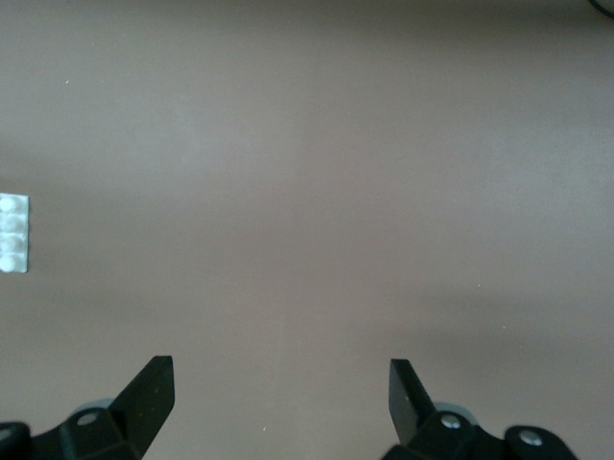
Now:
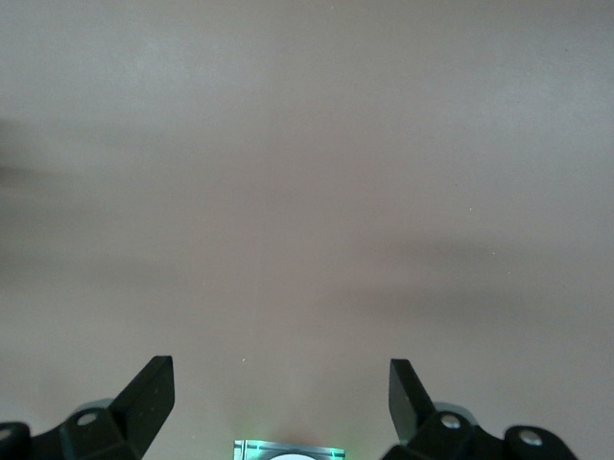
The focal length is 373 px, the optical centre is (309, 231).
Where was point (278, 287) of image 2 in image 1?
[299, 356]
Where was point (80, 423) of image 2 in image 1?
on the gripper
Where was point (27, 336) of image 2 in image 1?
[62, 400]
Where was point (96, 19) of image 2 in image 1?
[151, 124]
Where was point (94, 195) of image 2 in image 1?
[136, 270]
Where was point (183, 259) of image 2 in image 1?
[212, 329]
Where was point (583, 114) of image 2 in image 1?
[577, 200]
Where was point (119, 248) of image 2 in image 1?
[154, 318]
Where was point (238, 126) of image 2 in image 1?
[266, 210]
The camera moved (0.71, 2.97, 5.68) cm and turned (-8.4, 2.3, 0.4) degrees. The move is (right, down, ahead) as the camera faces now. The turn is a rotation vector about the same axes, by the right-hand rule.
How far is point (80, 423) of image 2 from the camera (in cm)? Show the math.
Match in image 1: it moves with the camera, so can't triangulate
Estimated depth ≈ 10.3 cm
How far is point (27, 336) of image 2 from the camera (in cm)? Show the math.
Match in image 1: (62, 400)
Lens distortion: small
With the camera's turn undone = (62, 400) rotated by (8.4, -2.3, -0.4) degrees = (55, 343)
Parallax in x = 55 − 27 = 28 px
Pixels from centre = 55 − 309 = -254 px
Depth = (focal length × move right − pixels from centre × move ahead) ÷ parallax = (373 × 0.71 − (-254) × 5.68) ÷ 28 = (264.83 − (-1442.72)) ÷ 28 = 1707.55 ÷ 28 = 61.0 cm
